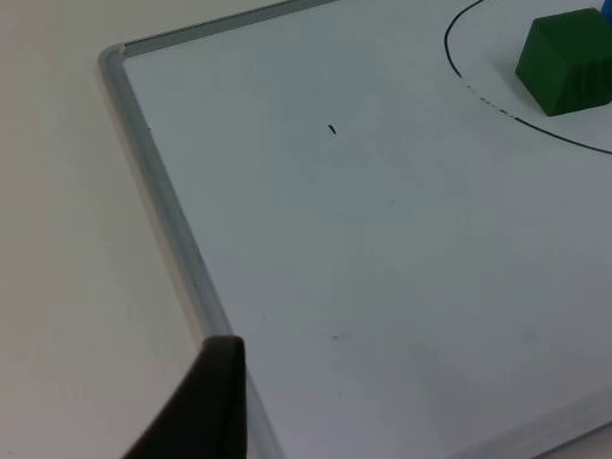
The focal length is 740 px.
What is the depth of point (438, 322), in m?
0.423
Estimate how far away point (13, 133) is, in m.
0.532
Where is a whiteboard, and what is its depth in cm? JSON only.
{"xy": [420, 246], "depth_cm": 45.8}
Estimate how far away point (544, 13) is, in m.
0.606
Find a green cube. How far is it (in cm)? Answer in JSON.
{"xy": [576, 58], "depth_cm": 49.3}
